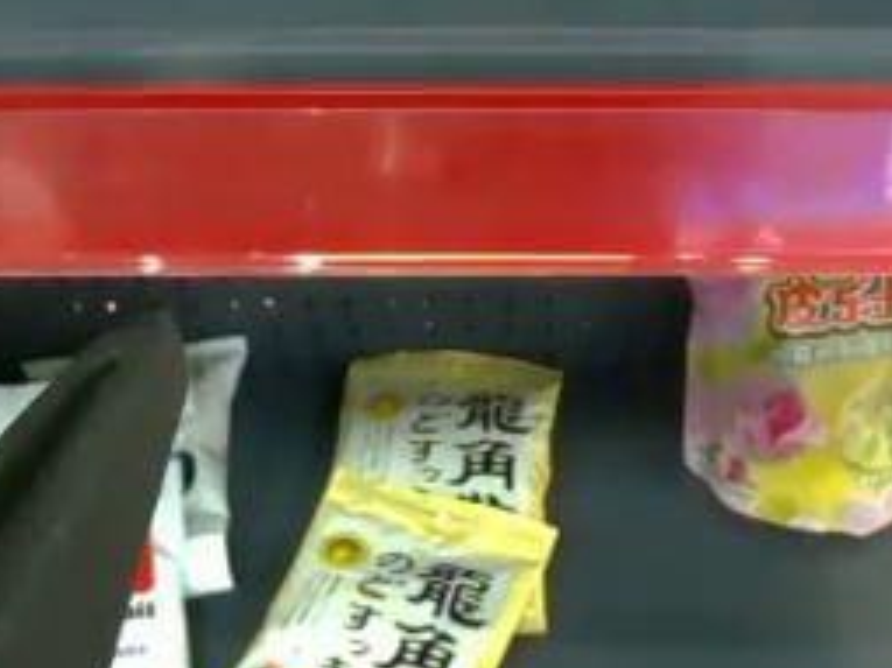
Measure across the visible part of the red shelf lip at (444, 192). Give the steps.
True span ≈ 3.7 cm
Edge pixels: (444, 93), (444, 264)
Apparent span = 264 - 93 = 171 px
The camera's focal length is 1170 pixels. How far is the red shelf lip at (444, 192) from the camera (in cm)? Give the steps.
Distance from the camera = focal length · true span / apparent span = 1170 · 3.7 / 171 = 25.3 cm
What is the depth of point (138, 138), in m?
0.247
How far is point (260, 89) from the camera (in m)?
0.243
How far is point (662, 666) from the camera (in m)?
0.614
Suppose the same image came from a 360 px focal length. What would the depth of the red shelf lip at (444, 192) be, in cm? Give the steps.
Distance from the camera = focal length · true span / apparent span = 360 · 3.7 / 171 = 7.8 cm
